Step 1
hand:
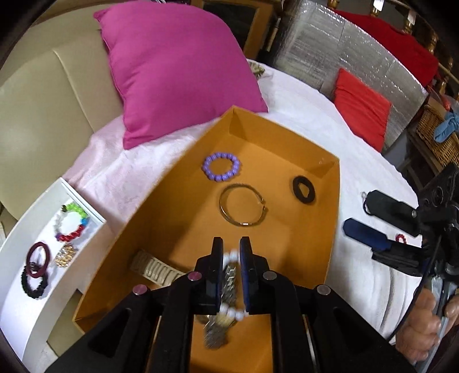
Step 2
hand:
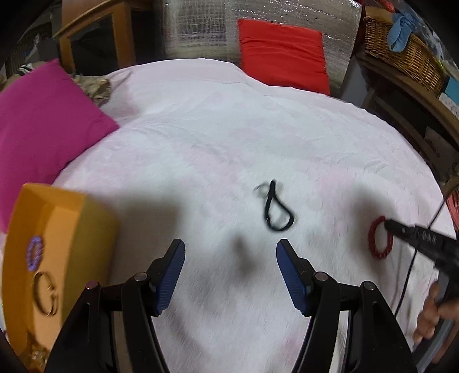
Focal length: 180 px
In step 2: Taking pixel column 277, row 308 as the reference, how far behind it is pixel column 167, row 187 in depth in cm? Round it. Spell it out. Seven centimetres.
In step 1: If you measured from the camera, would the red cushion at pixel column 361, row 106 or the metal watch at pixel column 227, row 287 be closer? The metal watch.
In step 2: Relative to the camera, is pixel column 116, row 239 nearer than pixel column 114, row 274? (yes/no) No.
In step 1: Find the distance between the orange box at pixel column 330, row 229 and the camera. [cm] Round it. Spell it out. Eighteen centimetres.
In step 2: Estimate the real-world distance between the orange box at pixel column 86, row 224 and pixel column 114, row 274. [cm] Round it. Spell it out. Six centimetres.
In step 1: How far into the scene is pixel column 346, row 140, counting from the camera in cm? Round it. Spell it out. Forty-nine centimetres.
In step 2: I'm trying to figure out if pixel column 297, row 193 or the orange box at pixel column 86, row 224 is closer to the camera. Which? The orange box at pixel column 86, row 224.
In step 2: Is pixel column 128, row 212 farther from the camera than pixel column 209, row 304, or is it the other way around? Pixel column 128, row 212.
